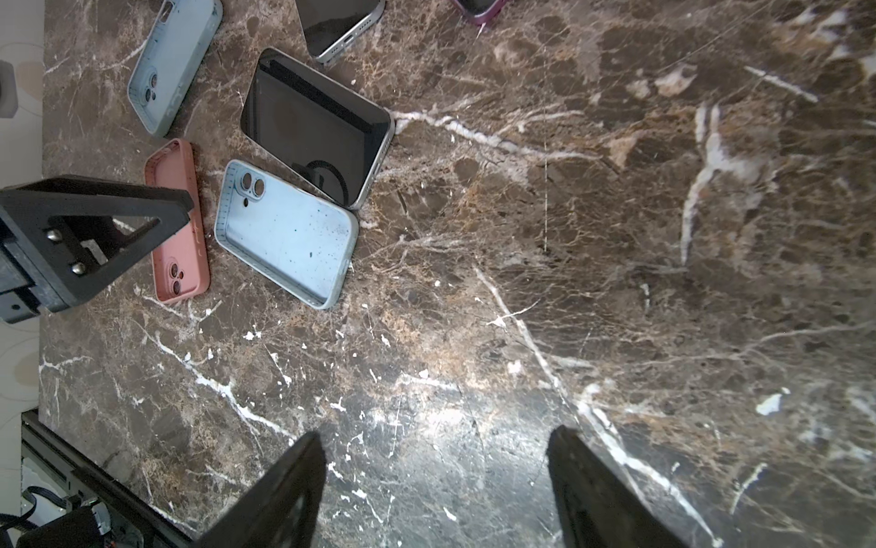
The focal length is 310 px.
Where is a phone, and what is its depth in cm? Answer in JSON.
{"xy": [320, 128], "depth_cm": 23.3}
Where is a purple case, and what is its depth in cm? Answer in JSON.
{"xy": [482, 18], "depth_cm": 18.3}
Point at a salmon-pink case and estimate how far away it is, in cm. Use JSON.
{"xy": [180, 269], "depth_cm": 31.6}
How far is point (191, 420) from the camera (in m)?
0.317
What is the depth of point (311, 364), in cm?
24.7
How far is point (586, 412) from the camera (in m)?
0.167
